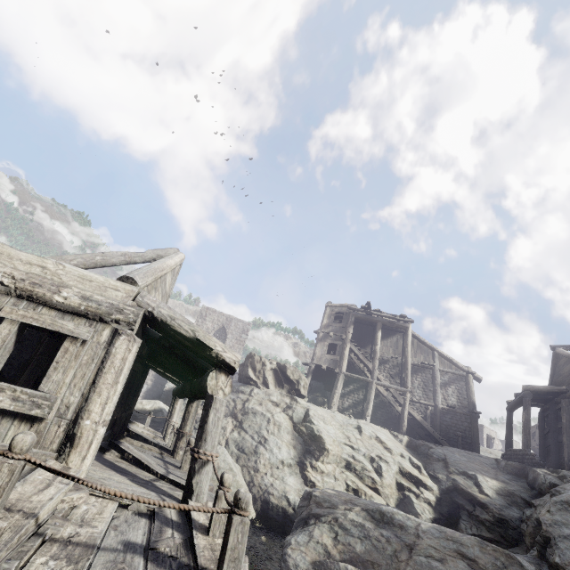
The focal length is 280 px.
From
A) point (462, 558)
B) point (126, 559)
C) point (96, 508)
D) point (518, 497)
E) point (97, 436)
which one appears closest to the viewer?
point (126, 559)

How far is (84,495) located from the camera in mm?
3766

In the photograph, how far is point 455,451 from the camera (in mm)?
16219

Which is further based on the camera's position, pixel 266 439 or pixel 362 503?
pixel 266 439

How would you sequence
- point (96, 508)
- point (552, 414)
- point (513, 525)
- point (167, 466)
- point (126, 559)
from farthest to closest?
point (552, 414) > point (513, 525) > point (167, 466) > point (96, 508) > point (126, 559)

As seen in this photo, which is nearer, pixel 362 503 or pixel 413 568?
pixel 413 568

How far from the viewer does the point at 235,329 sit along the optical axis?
3234 cm

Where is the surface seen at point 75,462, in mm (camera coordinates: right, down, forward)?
(-3122, 2645, 4242)

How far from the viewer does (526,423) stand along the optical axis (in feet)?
59.7

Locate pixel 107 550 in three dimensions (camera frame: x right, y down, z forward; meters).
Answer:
(-1.92, 2.87, 3.07)

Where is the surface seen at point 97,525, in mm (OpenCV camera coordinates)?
(-2302, 2959, 3500)

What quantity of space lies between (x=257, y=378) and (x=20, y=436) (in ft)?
50.7

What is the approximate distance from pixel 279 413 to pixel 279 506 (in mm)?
4223

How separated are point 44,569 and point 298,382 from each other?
15.6 meters

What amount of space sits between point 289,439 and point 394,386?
9.93 metres

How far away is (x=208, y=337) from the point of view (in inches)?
232

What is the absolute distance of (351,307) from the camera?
23.8 m

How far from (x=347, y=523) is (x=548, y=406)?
22.4m

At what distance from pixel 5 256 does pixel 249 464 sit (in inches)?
493

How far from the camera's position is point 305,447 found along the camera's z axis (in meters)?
13.8

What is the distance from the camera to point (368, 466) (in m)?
13.7

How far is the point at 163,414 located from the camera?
2075cm

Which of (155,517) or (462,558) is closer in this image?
(155,517)
